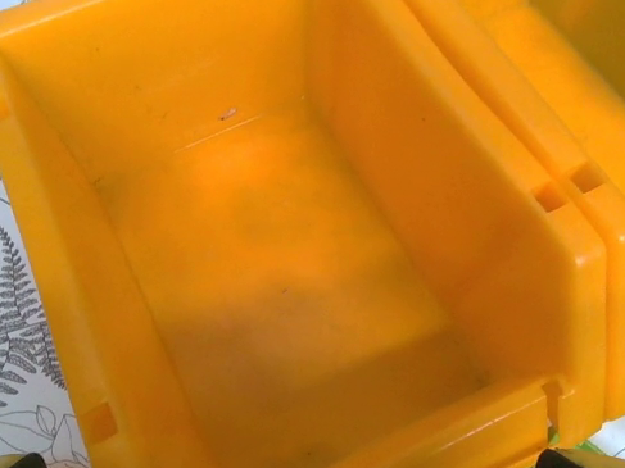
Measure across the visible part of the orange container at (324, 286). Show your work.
Actual span ~ 12.2 cm
Edges: (55, 335), (557, 174)
Span in pixels = sqrt((557 - 55)**2 + (335 - 174)**2) = 527 px
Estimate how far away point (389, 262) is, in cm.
19.4
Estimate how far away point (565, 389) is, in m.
0.134
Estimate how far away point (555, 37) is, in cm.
23.0
